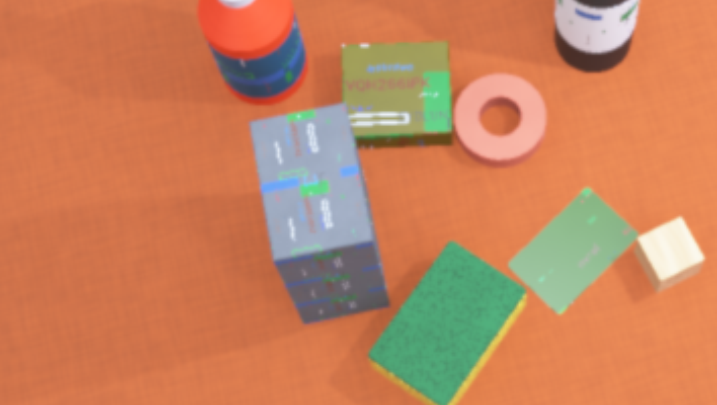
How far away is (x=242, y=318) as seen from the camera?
47.11 inches

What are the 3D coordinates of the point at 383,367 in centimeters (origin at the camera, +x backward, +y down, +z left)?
(-113.9, 11.4, -1.8)

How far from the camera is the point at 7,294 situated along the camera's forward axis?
47.96 inches

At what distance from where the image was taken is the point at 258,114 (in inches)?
49.06

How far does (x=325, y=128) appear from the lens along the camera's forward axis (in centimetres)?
106.0

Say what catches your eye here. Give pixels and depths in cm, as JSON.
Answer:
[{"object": "cube", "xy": [669, 254], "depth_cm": 114.7}, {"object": "card", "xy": [574, 250], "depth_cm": 119.0}, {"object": "bottle", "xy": [254, 33], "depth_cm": 114.3}, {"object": "box", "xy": [397, 94], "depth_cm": 121.2}]

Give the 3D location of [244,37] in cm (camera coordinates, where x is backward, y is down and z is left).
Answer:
(-114.4, -11.5, 7.9)

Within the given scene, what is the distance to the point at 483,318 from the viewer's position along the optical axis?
1.14 meters

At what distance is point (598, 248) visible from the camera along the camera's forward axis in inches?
46.80

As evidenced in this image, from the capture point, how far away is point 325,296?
1.13m

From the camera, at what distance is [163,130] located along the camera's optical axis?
1249mm
